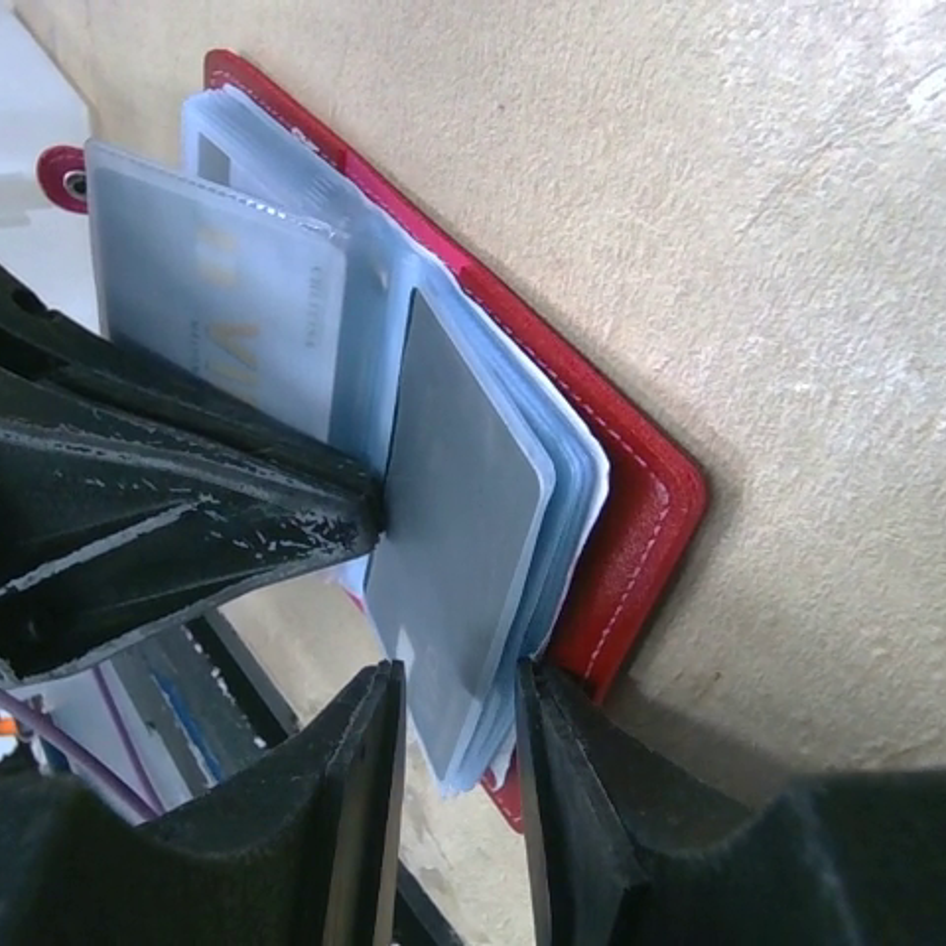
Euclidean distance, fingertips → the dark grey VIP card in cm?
roughly 3.8 centimetres
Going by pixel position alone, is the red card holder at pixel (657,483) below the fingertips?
no
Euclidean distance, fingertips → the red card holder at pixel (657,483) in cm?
roughly 5.4 centimetres
